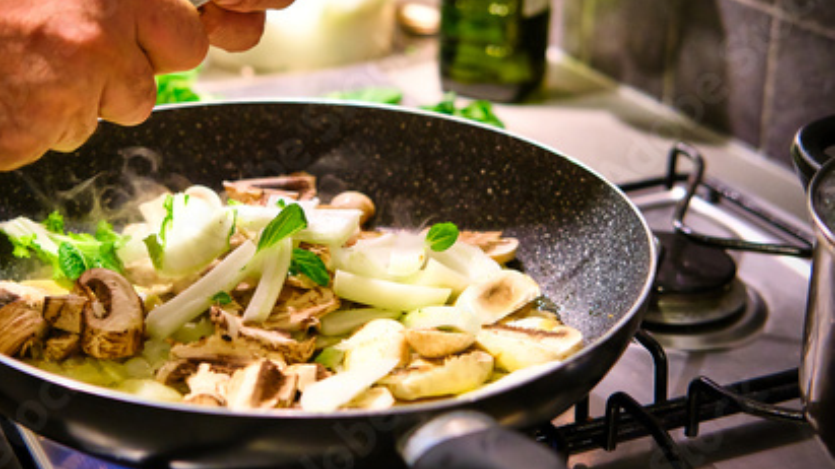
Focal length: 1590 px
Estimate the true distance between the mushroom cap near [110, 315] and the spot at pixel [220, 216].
Estimated: 6.7 cm.
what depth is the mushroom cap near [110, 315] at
It's roughly 55.4 cm from the lens.
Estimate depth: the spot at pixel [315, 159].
It's roughly 69.6 cm from the lens.
